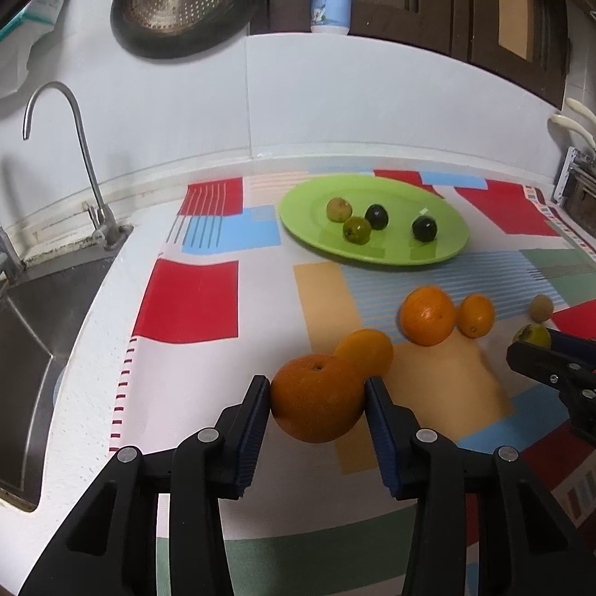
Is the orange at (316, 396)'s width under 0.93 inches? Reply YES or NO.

NO

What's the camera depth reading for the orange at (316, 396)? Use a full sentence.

The orange at (316, 396) appears at a camera distance of 3.9 inches.

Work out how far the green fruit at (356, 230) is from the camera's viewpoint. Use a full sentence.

Relative to the camera, the green fruit at (356, 230) sits at a depth of 10.1 inches.

